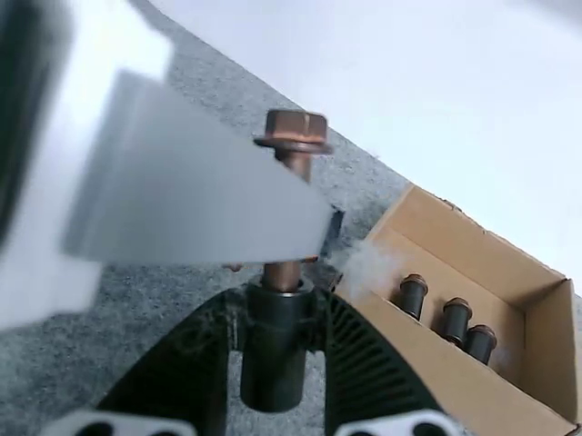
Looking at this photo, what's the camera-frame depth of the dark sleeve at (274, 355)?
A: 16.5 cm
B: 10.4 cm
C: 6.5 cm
B

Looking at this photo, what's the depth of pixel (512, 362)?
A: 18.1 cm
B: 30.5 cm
B

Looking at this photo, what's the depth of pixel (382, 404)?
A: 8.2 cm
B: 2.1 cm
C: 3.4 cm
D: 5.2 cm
A

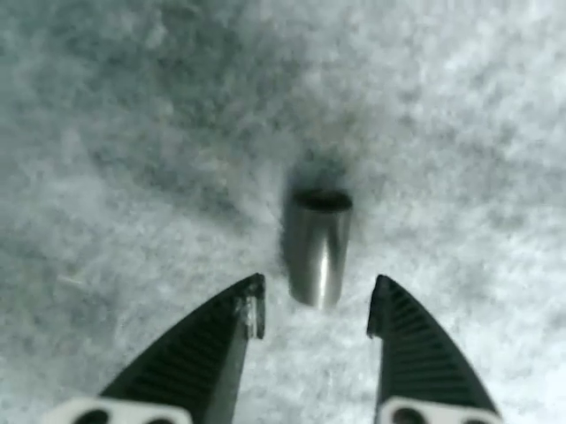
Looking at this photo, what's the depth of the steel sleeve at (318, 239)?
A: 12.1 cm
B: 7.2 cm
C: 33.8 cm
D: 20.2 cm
A

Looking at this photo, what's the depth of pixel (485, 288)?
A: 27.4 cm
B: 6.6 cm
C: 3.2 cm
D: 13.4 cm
D

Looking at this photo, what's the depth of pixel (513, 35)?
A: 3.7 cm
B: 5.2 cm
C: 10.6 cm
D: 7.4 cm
C

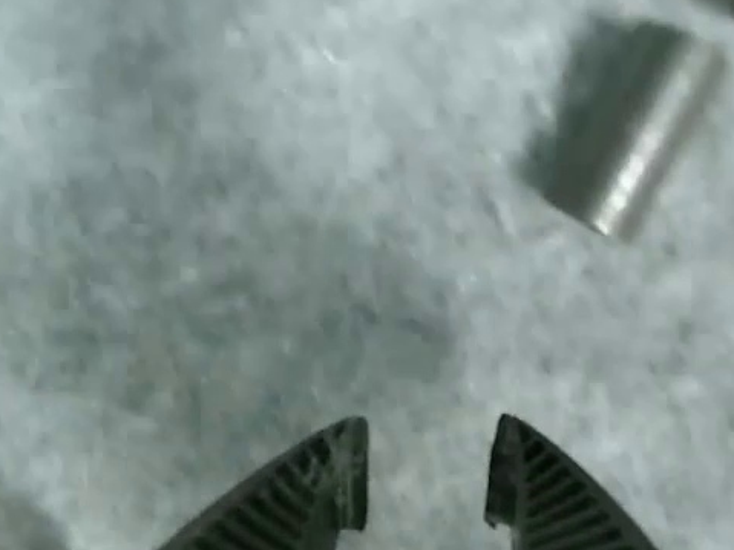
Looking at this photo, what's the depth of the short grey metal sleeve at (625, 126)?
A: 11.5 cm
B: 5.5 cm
A

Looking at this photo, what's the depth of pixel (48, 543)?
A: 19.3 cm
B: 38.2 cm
A

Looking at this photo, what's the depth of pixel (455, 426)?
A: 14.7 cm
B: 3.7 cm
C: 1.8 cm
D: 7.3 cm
A

